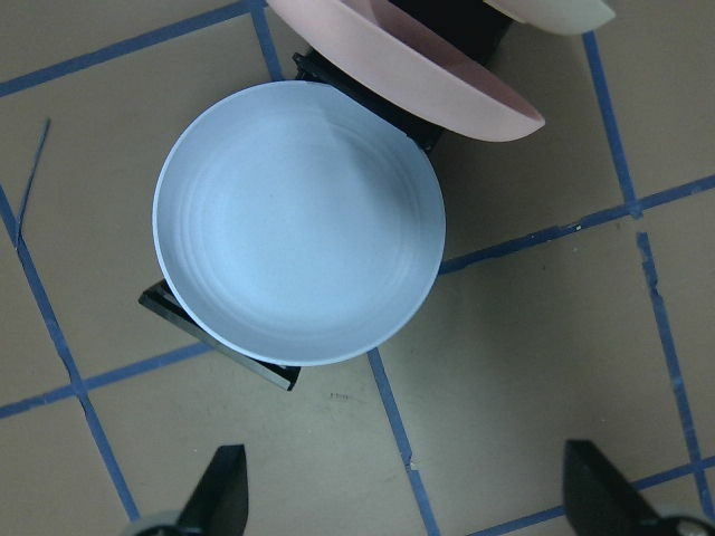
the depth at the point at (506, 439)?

45.1 cm.

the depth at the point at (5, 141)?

40.5 cm.

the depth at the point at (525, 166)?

41.9 cm.

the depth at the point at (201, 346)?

43.5 cm.

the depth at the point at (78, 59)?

39.9 cm.

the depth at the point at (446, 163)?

41.8 cm.

